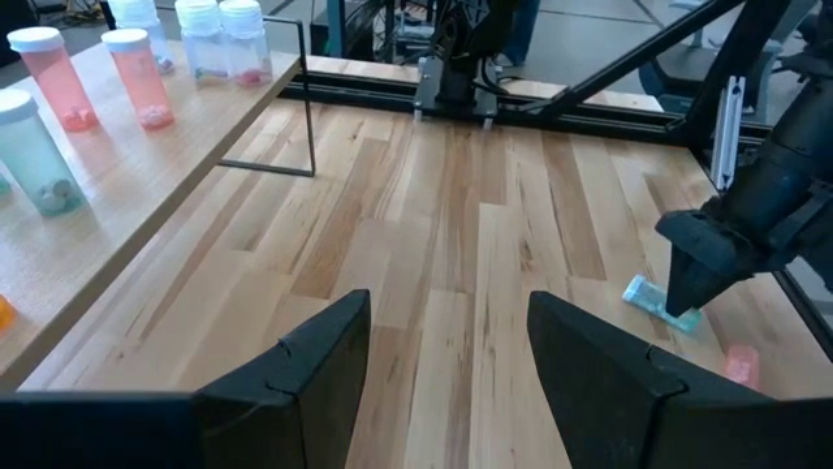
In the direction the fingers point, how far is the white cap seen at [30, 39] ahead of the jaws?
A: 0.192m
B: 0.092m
A: 0.192m
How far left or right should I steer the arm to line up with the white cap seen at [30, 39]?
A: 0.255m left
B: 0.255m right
A: 0.255m left
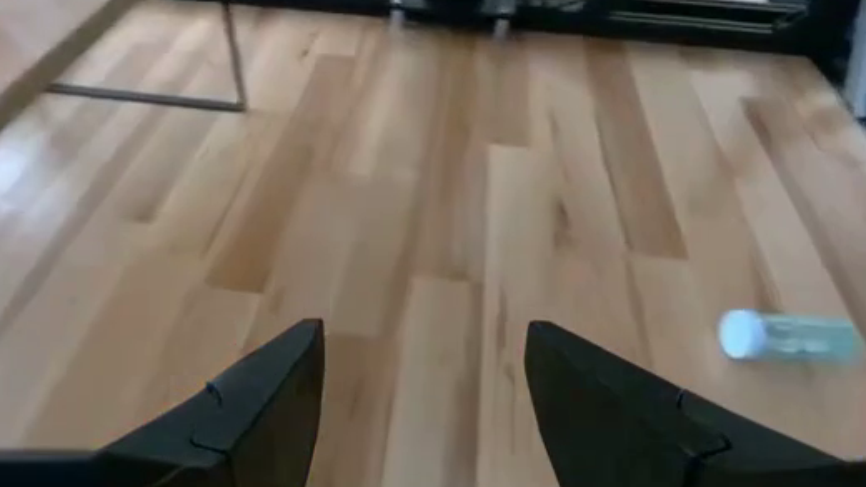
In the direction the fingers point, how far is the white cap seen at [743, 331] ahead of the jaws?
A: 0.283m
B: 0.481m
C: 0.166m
C: 0.166m
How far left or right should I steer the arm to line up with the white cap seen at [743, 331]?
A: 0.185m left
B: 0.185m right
B: 0.185m right
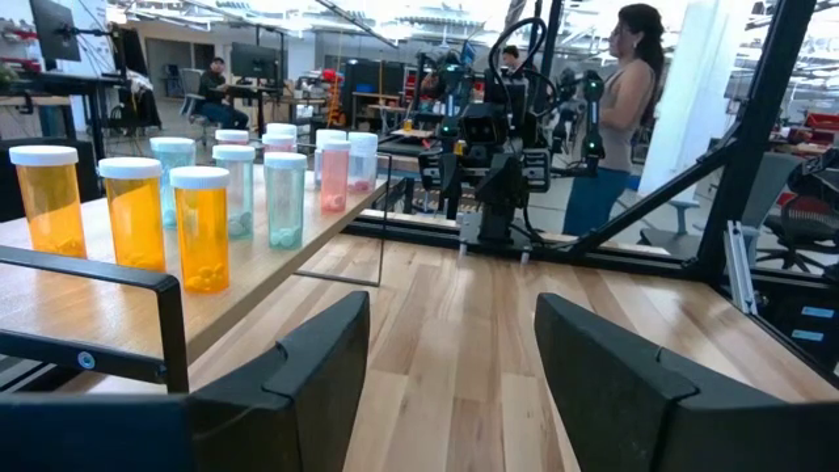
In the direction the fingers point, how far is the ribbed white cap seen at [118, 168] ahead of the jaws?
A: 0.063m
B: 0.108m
B: 0.108m
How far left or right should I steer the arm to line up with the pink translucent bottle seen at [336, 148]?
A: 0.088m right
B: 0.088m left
B: 0.088m left
